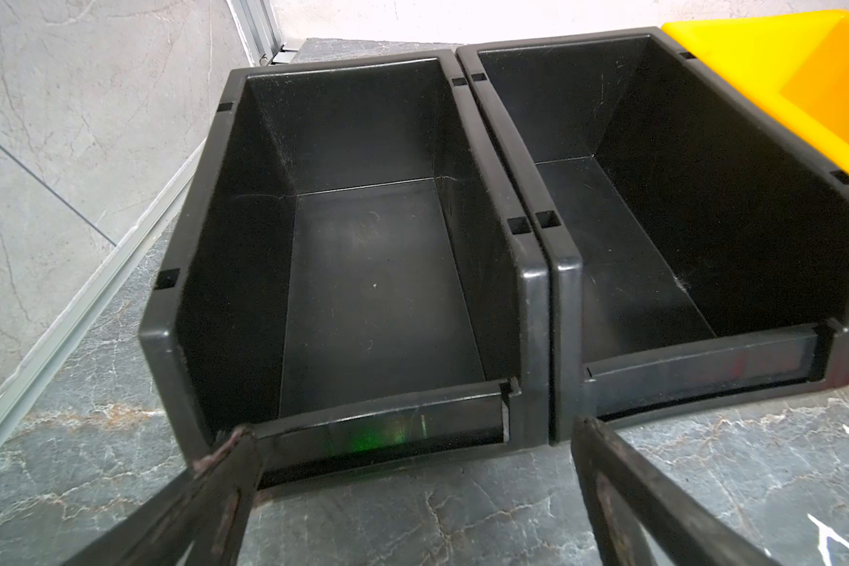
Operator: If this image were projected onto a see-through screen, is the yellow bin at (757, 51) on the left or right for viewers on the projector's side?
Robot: Right.
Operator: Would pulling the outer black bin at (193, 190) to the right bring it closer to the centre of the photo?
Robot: Yes.
